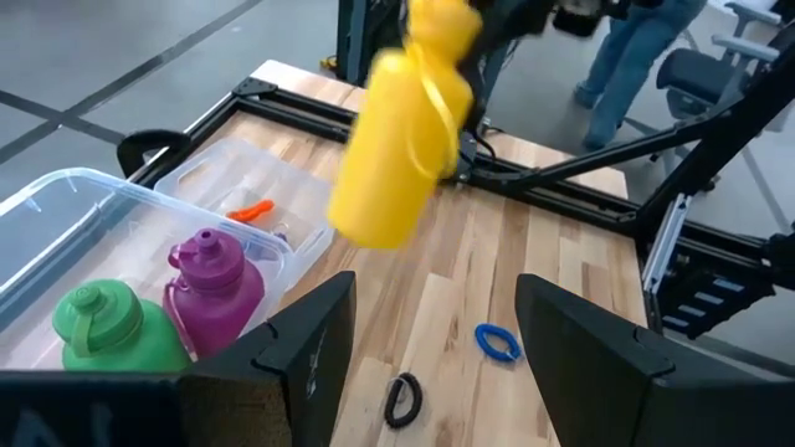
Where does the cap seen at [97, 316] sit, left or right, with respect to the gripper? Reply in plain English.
Easy: left.
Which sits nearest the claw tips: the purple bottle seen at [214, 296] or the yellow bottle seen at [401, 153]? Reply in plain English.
Closest is the yellow bottle.
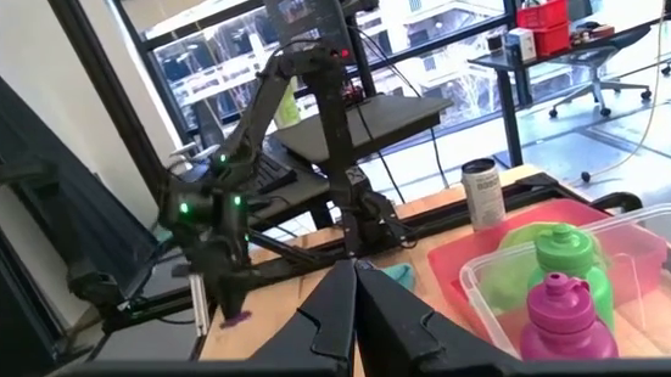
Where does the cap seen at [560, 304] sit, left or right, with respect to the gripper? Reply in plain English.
Easy: right.
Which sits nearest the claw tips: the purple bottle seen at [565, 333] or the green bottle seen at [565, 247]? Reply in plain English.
Closest is the purple bottle.
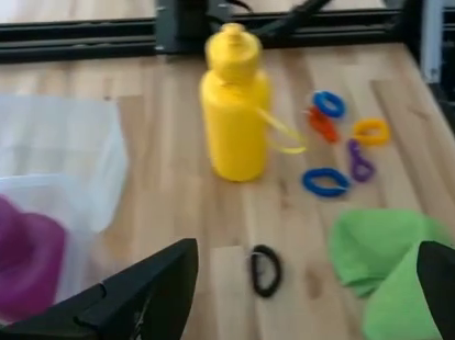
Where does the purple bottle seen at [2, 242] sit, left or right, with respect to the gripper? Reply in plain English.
Easy: left.
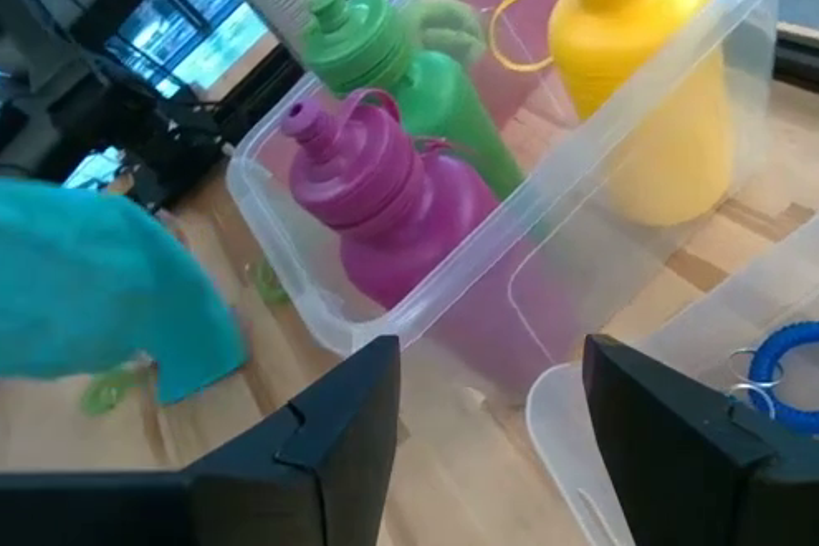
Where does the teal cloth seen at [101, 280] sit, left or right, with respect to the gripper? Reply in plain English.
Easy: left.
